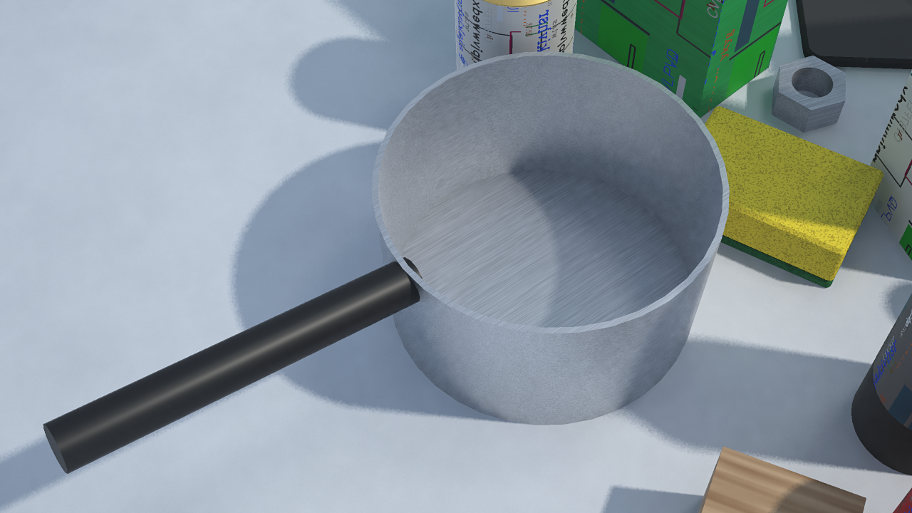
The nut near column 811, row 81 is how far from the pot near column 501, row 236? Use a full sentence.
The 3D distance between the pot near column 501, row 236 and the nut near column 811, row 81 comes to 219 mm.
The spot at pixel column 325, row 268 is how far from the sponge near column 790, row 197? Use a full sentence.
The 3D distance between the sponge near column 790, row 197 and the spot at pixel column 325, row 268 comes to 255 mm.
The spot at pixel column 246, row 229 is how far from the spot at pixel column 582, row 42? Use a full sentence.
The 3D distance between the spot at pixel column 582, row 42 and the spot at pixel column 246, row 229 comes to 245 mm.
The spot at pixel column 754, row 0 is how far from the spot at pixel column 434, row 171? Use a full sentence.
The 3D distance between the spot at pixel column 434, row 171 and the spot at pixel column 754, row 0 comes to 201 mm.
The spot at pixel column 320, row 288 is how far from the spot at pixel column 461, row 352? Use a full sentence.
The 3D distance between the spot at pixel column 461, row 352 and the spot at pixel column 320, row 288 comes to 121 mm.
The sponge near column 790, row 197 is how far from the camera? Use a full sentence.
The estimated depth of the sponge near column 790, row 197 from the camera is 619 mm.
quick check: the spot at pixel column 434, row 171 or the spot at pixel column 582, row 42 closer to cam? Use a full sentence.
Of the spot at pixel column 434, row 171 and the spot at pixel column 582, row 42, nearest the camera position is the spot at pixel column 434, row 171.
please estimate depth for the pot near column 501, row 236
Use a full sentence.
The distance from the camera to the pot near column 501, row 236 is 646 mm.
